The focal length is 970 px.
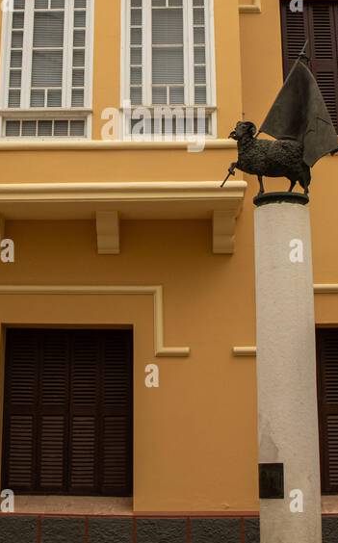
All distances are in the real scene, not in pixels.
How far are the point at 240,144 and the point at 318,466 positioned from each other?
7.50ft

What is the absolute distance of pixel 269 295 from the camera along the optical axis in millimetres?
6298

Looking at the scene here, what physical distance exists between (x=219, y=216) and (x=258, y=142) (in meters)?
4.54

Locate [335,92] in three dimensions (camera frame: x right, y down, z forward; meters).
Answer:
(2.17, -2.32, 12.57)

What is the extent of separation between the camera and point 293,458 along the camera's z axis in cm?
603

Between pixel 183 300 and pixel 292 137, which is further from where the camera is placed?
pixel 183 300

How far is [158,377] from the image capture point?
1168 centimetres

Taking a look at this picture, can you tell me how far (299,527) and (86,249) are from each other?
6.47 m

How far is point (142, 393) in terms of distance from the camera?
38.3ft

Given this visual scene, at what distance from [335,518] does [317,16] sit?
249 inches

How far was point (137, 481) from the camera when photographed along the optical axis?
11506mm

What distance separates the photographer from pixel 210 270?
38.9 ft

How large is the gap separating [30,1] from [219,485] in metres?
6.19

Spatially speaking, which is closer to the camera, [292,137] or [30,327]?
[292,137]

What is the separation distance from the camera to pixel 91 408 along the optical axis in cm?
1207

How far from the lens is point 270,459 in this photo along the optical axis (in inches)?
238

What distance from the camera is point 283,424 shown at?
19.9ft

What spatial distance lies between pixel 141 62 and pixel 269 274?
19.2 ft

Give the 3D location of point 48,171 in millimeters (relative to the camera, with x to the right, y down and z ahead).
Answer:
(-1389, -1148, 11170)

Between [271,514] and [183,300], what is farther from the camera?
[183,300]

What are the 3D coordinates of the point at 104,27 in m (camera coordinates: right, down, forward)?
(-0.78, -2.94, 11.51)
